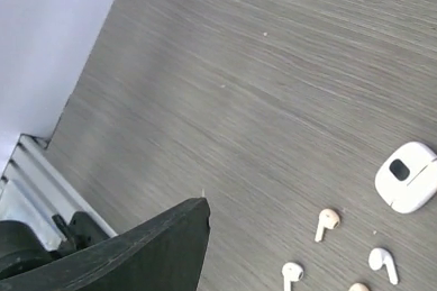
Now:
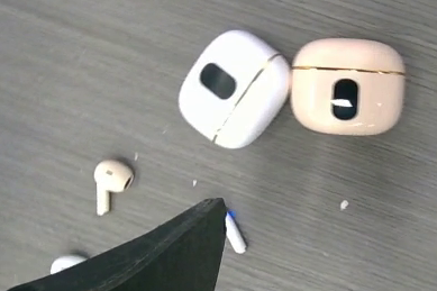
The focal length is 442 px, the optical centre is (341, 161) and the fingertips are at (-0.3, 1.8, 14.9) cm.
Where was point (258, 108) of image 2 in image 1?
[421, 190]
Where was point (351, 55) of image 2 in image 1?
out of view
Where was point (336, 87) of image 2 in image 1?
out of view
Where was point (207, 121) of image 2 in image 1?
[388, 194]
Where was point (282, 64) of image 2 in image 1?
out of view
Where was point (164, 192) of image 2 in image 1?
[355, 235]
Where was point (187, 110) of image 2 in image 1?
[378, 185]
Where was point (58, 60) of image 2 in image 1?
[315, 148]
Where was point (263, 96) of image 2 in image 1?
[425, 182]
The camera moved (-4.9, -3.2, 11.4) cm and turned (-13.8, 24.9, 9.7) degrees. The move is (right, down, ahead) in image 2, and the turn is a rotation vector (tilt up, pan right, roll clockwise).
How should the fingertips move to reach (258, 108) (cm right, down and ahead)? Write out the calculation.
Same point in image 1: (421, 190)
Lens distortion: small
With the camera's turn undone = (421, 190) rotated by (13.8, -24.9, -9.7) degrees = (220, 84)
Shift in x = 220 - 258 = -38 px
Pixels from centre = 220 - 341 = -121 px
Depth = (focal length * move right - pixels from centre * move ahead) / shift = (442 * (-4.9) - (-121) * 11.4) / (-38) = (-2165.8 - (-1379.4)) / (-38) = -786.4 / (-38) = 20.7 cm
Right of the camera = (x - centre x) * depth / focal length = (258 - 341) * 20.7 / 442 = -3.9 cm
Down from the camera = (y - centre y) * depth / focal length = (108 - 161) * 20.7 / 442 = -2.5 cm
Offset = (right, down, depth) - fingertips = (-3.9, -2.5, 20.7) - (-0.3, 1.8, 14.9) = (-3.6, -4.3, 5.8) cm
If I closed now, would that point be between the fingertips? no
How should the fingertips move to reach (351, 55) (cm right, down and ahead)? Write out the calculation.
Same point in image 1: out of view, so can't triangulate
Depth: about 19.8 cm
Right of the camera = (x - centre x) * depth / focal length = (351 - 341) * 19.8 / 442 = 0.4 cm
Down from the camera = (y - centre y) * depth / focal length = (55 - 161) * 19.8 / 442 = -4.7 cm
Offset = (right, down, depth) - fingertips = (0.4, -4.7, 19.8) - (-0.3, 1.8, 14.9) = (0.7, -6.5, 4.9) cm
If I closed now, would that point be between the fingertips? no
